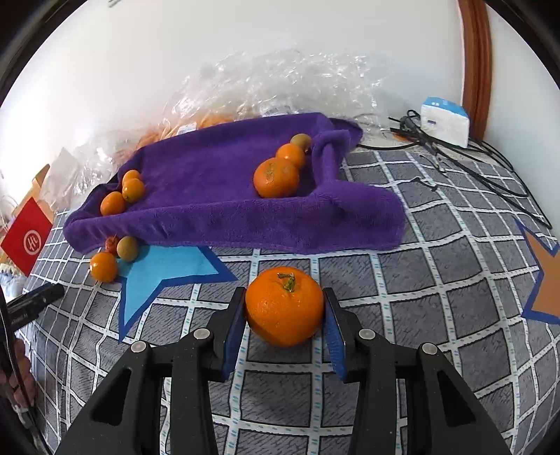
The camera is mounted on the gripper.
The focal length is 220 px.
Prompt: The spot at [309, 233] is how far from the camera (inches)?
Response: About 5.8in.

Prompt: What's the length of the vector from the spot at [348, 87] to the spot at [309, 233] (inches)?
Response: About 12.4in.

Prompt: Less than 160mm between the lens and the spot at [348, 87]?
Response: No.

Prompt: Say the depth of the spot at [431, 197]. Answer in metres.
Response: About 0.163m.

